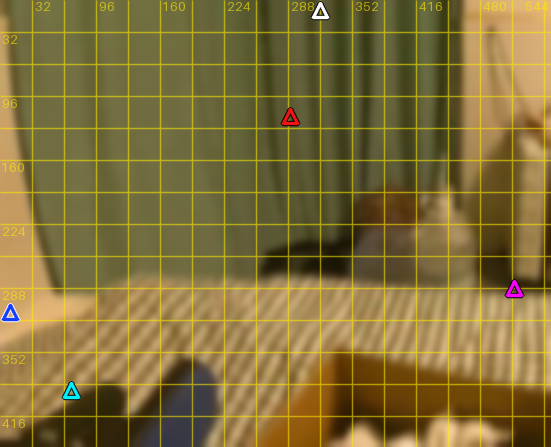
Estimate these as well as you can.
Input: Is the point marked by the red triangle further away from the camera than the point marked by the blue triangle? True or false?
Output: True
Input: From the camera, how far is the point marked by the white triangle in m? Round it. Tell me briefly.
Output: 2.2 metres or so.
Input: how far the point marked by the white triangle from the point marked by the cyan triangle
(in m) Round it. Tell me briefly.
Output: Around 2.2 metres.
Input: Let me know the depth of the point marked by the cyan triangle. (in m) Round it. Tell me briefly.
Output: Around 0.5 metres.
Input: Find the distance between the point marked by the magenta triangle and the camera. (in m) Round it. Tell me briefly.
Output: Somewhere near 1.9 metres.
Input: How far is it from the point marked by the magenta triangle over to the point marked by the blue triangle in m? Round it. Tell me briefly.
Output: They're about 1.9 metres apart.
